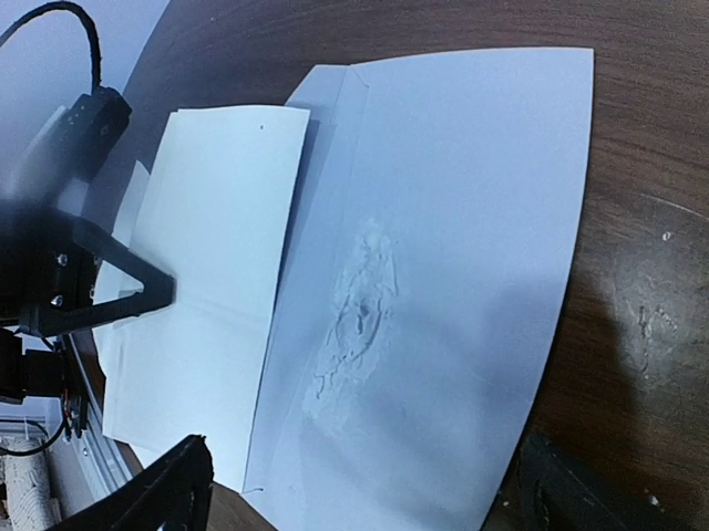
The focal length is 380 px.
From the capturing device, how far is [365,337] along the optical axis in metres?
0.132

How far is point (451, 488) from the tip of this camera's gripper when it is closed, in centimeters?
3.4

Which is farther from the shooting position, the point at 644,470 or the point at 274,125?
the point at 274,125

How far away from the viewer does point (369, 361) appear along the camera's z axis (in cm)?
12.9

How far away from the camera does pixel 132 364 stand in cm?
17.1

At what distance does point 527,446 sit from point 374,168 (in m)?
0.111

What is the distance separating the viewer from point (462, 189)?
12.0cm

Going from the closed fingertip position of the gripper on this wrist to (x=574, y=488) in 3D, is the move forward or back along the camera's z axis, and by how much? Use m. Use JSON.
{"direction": "back", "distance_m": 0.029}

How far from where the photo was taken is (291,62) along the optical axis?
0.635ft

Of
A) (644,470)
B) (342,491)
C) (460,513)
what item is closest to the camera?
(644,470)

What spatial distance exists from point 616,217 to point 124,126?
0.823ft

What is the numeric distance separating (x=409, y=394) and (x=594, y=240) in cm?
7.5

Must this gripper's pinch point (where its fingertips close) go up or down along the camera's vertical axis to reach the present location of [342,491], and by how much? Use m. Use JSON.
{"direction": "down", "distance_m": 0.033}

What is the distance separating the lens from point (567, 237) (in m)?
0.097

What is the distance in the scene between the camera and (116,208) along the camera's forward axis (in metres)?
0.340

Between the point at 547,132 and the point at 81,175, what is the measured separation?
229 mm

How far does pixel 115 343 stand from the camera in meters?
0.173

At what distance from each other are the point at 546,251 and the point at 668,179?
0.045m

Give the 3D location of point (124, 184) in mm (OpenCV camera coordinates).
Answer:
(-249, -84, 338)

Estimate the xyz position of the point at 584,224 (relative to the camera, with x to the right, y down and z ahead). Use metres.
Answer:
(0.065, -0.011, 0.095)

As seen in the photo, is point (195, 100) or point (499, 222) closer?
point (499, 222)

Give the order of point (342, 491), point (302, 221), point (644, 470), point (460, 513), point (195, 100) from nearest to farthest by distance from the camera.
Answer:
point (644, 470) < point (460, 513) < point (342, 491) < point (302, 221) < point (195, 100)

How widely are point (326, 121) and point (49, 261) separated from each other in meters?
0.156

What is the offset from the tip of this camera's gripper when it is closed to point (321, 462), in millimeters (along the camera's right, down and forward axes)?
(-17, 24, 41)

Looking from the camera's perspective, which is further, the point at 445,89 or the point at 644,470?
the point at 445,89

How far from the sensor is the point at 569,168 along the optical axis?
0.326 ft

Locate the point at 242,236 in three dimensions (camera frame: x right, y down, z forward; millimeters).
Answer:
(-54, -13, 168)
